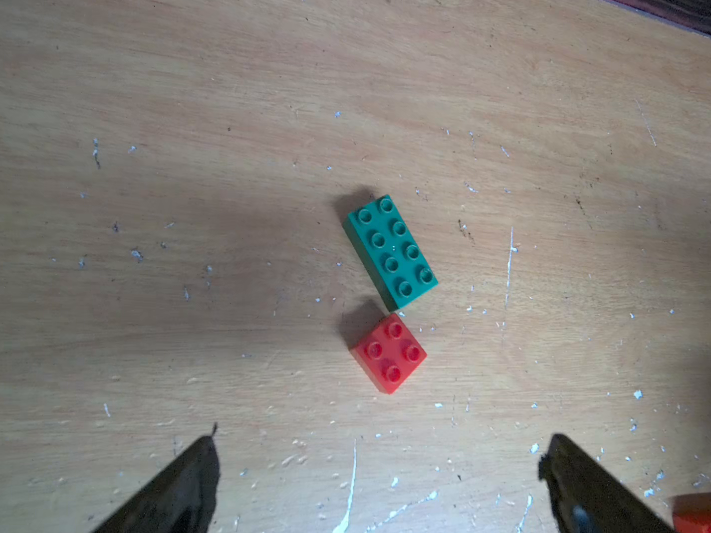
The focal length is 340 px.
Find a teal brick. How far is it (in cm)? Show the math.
Pixel: (378, 231)
Edges: (363, 206), (415, 298)
Apparent size = √((415 - 363)² + (298 - 206)²) = 106 px
True size ≈ 6.3 cm
Depth = focal length · true size / apparent size = 340 · 6.3 / 106 = 20.2 cm
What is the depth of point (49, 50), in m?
0.20
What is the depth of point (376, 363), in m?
0.19
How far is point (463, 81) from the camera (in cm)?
29.1
